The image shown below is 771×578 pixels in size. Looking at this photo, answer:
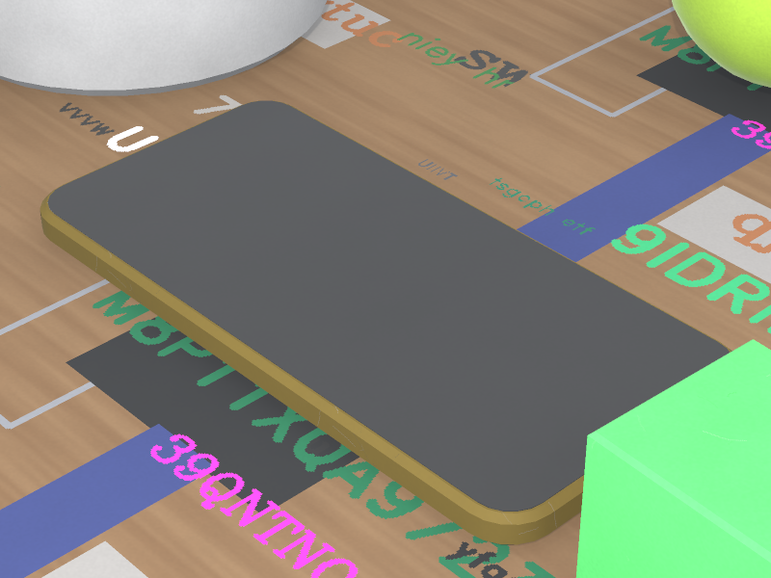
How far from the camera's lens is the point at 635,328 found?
1.291 feet

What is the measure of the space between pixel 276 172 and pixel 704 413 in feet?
0.518

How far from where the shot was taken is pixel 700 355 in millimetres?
386

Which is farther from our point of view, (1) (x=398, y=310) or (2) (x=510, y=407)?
(1) (x=398, y=310)

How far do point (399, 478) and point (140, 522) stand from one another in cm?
5.1

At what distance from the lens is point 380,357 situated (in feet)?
1.264

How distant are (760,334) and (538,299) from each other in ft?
0.162

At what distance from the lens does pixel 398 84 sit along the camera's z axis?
0.496m

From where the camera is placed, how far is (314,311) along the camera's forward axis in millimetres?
398

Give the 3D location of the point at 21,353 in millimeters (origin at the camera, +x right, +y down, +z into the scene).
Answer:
(-78, 14, 400)

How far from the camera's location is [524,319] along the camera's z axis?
1.299 feet

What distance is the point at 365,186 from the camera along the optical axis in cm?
43.9

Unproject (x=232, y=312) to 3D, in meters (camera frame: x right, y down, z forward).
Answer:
(-0.033, 0.005, 0.398)

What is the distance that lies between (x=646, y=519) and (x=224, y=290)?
0.422 feet

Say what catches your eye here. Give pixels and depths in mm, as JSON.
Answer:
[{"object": "phone", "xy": [380, 309], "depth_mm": 399}]

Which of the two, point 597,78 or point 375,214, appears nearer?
point 375,214

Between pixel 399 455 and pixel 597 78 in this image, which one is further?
pixel 597 78

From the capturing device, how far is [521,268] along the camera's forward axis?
41.1cm
